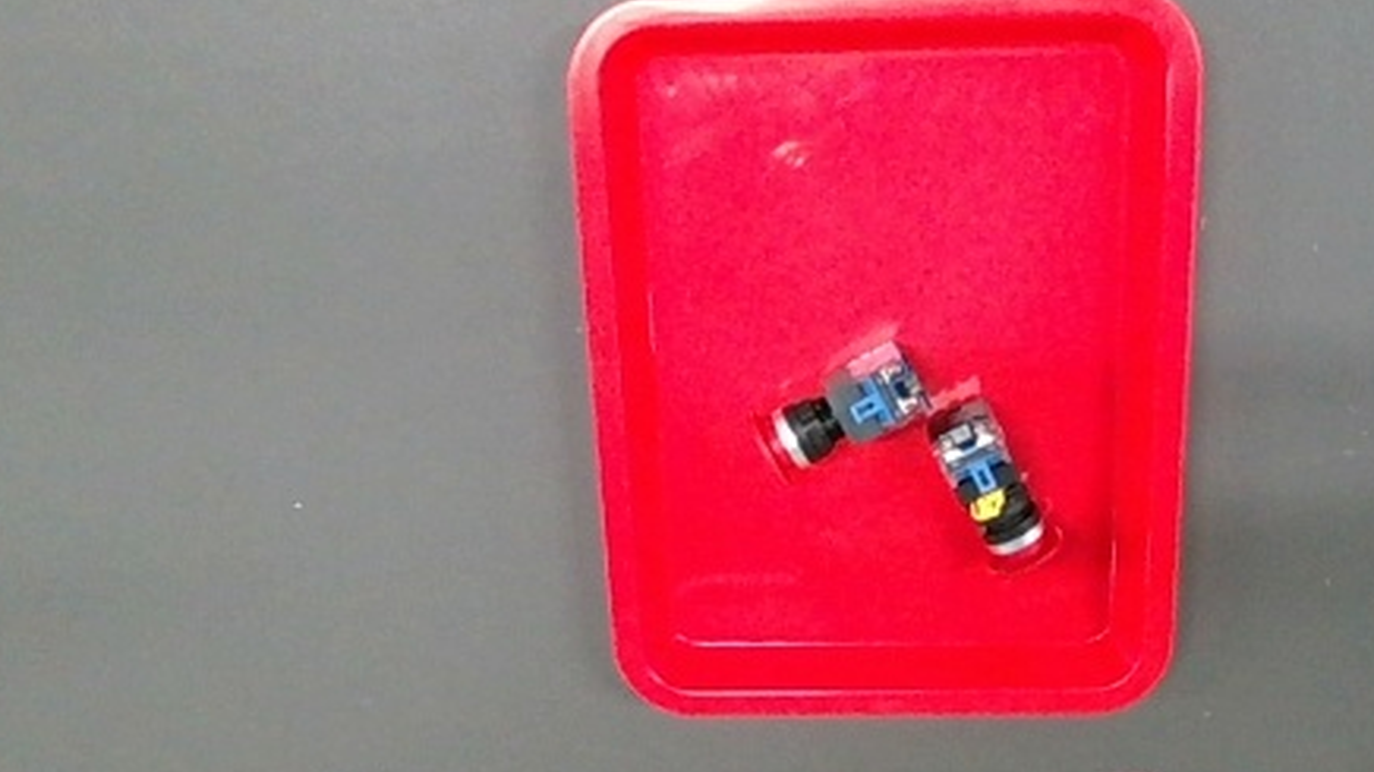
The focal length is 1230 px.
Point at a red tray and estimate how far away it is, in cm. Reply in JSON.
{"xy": [950, 171], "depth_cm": 54.2}
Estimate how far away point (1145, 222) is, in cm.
53.0
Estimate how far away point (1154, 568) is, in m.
0.562
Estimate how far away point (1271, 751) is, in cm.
60.9
